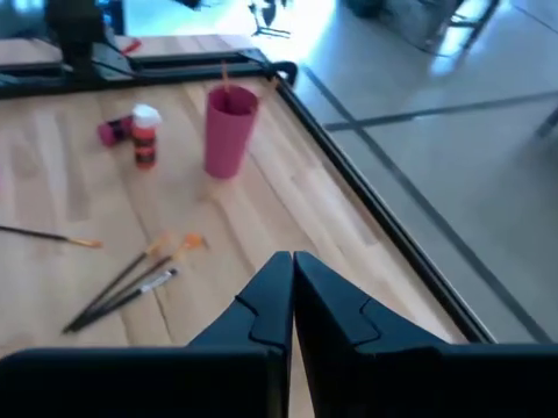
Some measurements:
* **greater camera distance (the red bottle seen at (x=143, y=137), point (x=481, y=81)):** Point (x=481, y=81).
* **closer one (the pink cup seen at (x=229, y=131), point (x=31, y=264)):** Point (x=31, y=264).
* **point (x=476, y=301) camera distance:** 165 centimetres.
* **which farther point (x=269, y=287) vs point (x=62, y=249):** Point (x=62, y=249).
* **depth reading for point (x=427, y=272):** 56 centimetres.
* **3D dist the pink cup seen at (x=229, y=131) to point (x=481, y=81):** 328 centimetres.
